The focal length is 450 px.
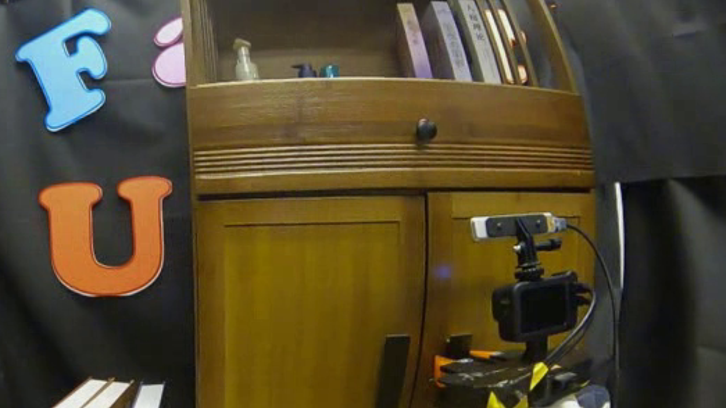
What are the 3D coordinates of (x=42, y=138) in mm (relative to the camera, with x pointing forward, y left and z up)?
(812, 709, 197)

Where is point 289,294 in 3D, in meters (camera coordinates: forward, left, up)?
(0.497, 0.082, -0.118)

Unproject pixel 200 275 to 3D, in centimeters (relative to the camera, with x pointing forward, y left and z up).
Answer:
(47.3, 18.2, -9.3)

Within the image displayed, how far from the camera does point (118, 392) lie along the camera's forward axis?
0.508m

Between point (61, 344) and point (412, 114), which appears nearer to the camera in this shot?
point (412, 114)

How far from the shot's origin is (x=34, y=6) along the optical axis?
32.29 inches

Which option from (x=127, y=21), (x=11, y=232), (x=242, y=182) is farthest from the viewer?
(x=127, y=21)

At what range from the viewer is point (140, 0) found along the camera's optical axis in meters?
0.906

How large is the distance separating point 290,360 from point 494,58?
689 mm

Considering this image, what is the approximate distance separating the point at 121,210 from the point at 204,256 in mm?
515

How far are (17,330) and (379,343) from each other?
2.801ft

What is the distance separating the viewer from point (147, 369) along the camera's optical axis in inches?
33.49

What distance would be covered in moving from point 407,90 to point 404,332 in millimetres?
322

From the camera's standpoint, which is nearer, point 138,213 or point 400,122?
point 400,122

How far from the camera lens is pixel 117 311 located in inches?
33.01

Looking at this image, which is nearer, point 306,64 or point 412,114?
point 412,114

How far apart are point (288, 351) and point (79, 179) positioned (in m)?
0.686

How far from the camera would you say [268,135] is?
1.626 ft

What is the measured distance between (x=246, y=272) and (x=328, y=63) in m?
0.585

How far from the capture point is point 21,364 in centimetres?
74.5

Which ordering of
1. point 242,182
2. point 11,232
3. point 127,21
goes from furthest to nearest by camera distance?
point 127,21
point 11,232
point 242,182

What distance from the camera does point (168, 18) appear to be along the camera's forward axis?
0.923 m

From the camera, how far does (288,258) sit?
497 mm
